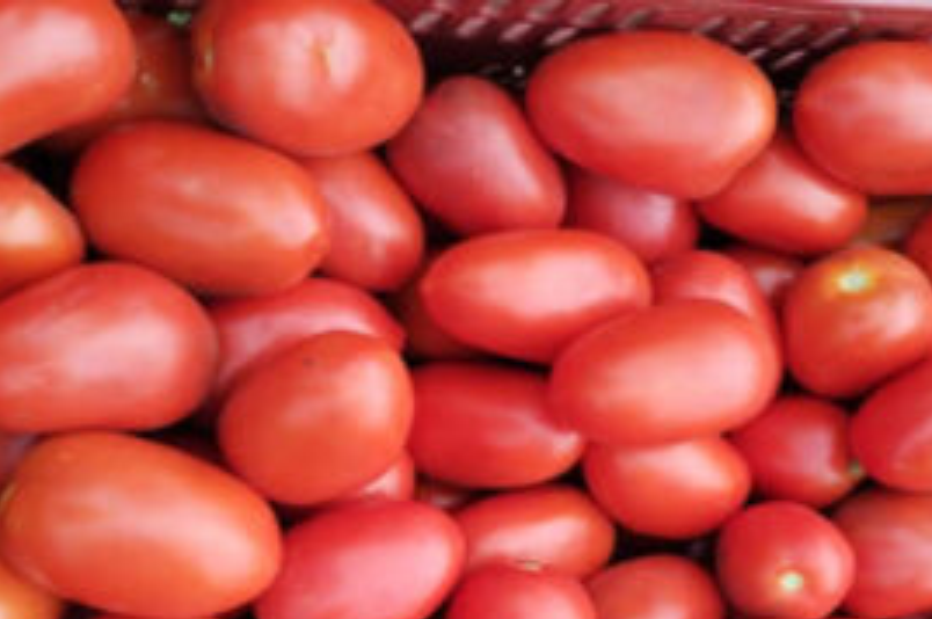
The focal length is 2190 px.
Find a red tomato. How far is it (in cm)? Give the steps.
Location: (137, 526)
Edge pixels: (1, 499), (279, 558)
Size in the image = sqrt((279 - 1)^2 + (558 - 499)^2) = 284 px
Actual size: about 7.8 cm
Depth = focal length * actual size / size in the image = 2190 * 7.8 / 284 = 60.1 cm
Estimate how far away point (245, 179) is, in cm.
63.0
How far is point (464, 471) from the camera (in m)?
0.69
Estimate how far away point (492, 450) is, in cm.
68.1
